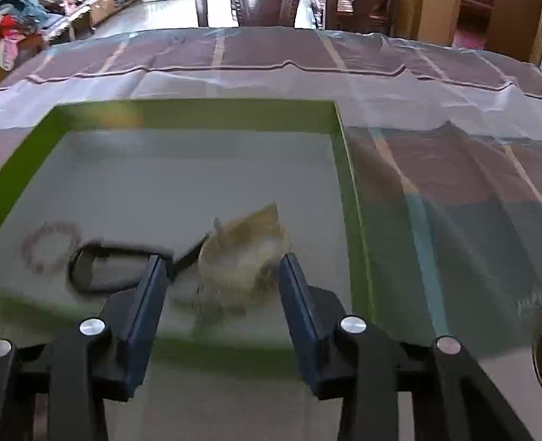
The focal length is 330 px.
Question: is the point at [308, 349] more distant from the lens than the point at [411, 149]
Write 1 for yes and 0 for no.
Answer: 0

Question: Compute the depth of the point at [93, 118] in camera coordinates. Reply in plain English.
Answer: About 10.9 inches.

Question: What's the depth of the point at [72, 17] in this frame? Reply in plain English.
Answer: It's about 92.4 inches away.

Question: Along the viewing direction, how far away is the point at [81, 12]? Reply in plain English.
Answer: Close to 98.6 inches.

